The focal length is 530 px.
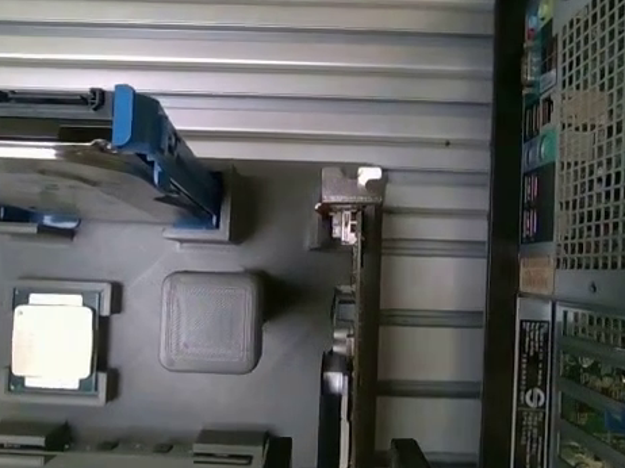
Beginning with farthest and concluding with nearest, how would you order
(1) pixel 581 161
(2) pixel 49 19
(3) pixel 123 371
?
(2) pixel 49 19, (3) pixel 123 371, (1) pixel 581 161

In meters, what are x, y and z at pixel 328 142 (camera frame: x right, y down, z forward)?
(0.009, -0.052, 0.306)

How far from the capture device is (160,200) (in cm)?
21.4

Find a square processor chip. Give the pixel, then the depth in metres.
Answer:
(52, 342), 0.274 metres

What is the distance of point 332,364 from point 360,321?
2.2 centimetres

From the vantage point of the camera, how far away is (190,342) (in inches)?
5.95

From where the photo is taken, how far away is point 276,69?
1.012 ft

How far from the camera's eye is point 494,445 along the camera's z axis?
278mm

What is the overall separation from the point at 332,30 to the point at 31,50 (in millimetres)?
175

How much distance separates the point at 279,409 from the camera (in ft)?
0.95

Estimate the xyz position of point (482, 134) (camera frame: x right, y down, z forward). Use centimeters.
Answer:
(9.7, -5.7, 30.7)

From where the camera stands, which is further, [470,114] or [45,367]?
[470,114]

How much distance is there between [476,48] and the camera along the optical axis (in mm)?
310

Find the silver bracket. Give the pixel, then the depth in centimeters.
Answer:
[349, 202], 17.7 centimeters

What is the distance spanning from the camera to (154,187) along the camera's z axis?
0.607 feet

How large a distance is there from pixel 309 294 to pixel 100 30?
195mm

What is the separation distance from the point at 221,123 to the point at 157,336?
0.410 ft

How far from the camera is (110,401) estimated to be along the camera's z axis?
0.29m

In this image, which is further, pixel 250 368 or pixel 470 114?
pixel 470 114
